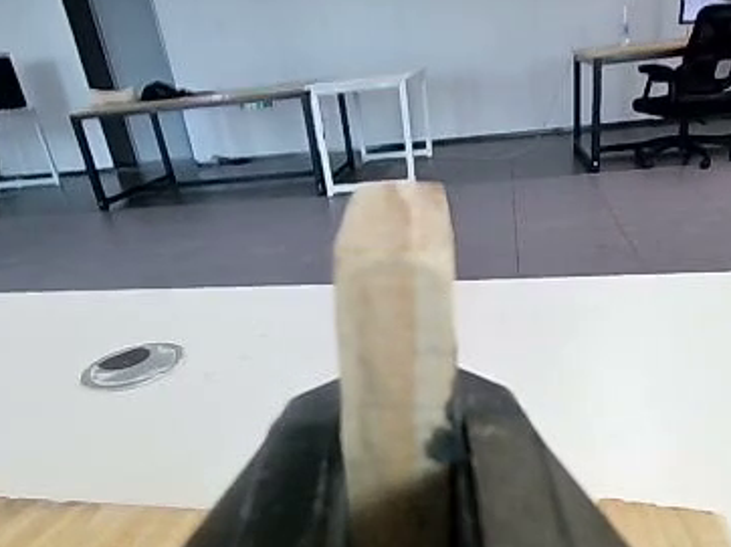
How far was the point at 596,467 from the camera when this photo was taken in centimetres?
21.5

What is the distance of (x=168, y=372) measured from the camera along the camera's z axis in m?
0.34

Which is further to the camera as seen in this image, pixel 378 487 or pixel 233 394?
pixel 233 394

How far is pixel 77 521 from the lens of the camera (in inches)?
7.88

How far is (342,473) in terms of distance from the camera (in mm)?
67

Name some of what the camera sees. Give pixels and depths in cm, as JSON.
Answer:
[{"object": "short pale wooden bar", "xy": [396, 315], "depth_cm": 6.3}]

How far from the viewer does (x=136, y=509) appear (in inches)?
7.89

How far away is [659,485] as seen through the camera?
199mm

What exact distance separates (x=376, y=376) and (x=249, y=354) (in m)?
0.29

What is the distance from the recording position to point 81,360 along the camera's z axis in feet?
1.24

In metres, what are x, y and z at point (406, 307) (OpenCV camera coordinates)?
(0.004, 0.004, 0.063)

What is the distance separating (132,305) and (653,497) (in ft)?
1.18

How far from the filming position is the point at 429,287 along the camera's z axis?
0.206ft

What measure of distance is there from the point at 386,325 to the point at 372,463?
15 millimetres

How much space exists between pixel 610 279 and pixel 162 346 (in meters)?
0.27

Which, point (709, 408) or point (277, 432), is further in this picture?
point (709, 408)

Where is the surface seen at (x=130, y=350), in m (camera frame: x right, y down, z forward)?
(-0.139, 0.046, 0.378)

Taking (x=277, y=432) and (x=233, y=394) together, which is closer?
(x=277, y=432)
